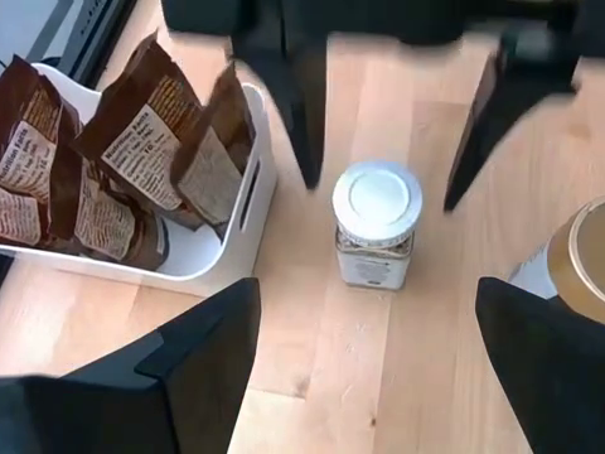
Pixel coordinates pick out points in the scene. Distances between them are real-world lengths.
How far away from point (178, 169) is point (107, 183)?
69 mm

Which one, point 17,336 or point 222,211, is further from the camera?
point 17,336

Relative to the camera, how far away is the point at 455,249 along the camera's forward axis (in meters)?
0.291

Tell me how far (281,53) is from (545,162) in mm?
248

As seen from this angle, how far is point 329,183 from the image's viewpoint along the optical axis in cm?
32.6

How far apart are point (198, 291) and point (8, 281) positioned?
0.555 ft

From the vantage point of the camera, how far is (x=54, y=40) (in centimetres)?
163.2

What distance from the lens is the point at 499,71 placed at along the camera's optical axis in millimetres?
147

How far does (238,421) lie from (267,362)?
0.041 metres

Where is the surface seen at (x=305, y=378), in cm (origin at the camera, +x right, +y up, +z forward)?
(0.2, -10.1, 27.2)

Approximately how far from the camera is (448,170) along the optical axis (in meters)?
0.316

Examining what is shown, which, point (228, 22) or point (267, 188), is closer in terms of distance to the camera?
point (228, 22)

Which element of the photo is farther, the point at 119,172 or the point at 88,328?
the point at 88,328

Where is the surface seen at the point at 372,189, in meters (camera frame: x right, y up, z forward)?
(0.035, 0.018, 0.201)

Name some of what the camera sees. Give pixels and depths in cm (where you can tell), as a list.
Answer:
- white tray (252, 201)
- white-topped jar (377, 221): 19.4 cm

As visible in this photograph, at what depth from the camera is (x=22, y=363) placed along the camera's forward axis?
0.997 feet

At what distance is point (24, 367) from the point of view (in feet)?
0.992

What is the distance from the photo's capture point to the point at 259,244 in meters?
0.308
